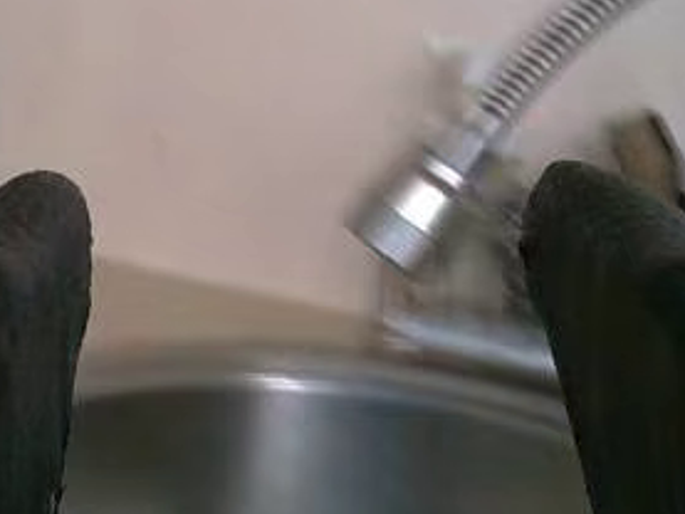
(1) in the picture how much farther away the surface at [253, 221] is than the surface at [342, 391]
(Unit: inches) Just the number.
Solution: 6
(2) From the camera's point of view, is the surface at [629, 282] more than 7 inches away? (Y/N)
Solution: N
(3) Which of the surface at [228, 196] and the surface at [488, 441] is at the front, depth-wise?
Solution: surface at [488, 441]
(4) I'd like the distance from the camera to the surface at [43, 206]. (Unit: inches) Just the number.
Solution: 4
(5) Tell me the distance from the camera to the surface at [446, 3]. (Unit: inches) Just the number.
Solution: 24
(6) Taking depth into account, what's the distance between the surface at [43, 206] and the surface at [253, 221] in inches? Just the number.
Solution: 24
